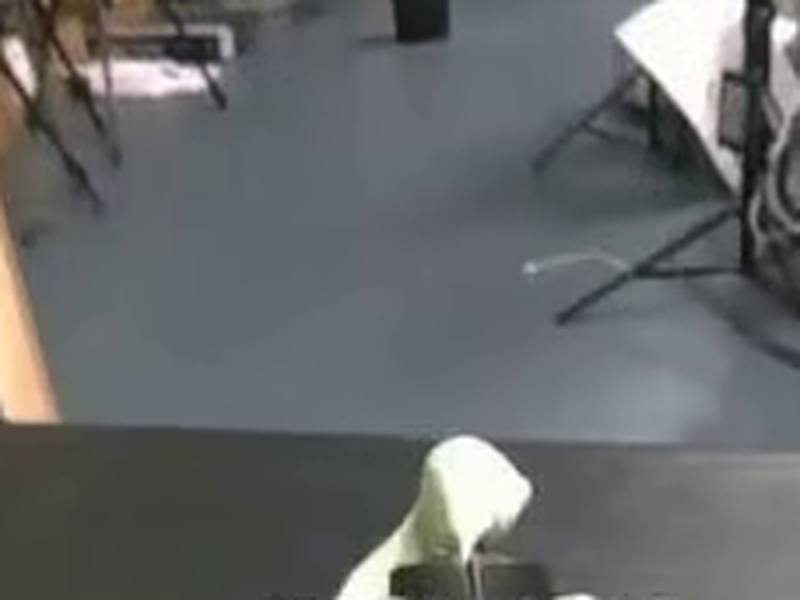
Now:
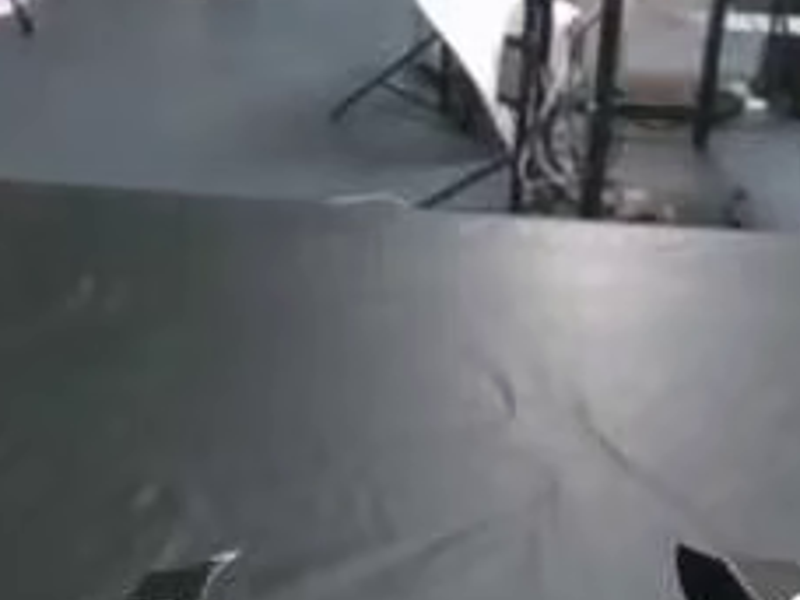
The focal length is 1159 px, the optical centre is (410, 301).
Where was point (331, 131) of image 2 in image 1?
[534, 182]
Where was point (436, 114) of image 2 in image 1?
[648, 154]
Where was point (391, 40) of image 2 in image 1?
[592, 78]
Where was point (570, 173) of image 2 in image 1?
out of view
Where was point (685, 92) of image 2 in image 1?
out of view
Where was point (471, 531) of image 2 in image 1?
out of view
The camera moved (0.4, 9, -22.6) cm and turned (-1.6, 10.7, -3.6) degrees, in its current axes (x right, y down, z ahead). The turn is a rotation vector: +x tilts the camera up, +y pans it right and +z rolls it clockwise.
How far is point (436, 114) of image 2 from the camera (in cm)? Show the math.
In image 1: (648, 154)
Lens distortion: small
Without the rotation = (648, 154) rotated by (1.6, -10.7, 3.6) degrees = (438, 133)
Parallax in y = 133 - 114 = 19 px
Pixels from centre = 133 - 301 = -168 px
Depth = (focal length * move down - pixels from centre * move ahead) / parallax = (1159 * 9 - (-168) * (-22.6)) / 19 = (10431 - 3796.8) / 19 = 6634.2 / 19 = 349.2 cm
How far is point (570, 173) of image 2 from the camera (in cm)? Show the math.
In image 1: out of view, so can't triangulate
Depth by eye ~ 242.4 cm
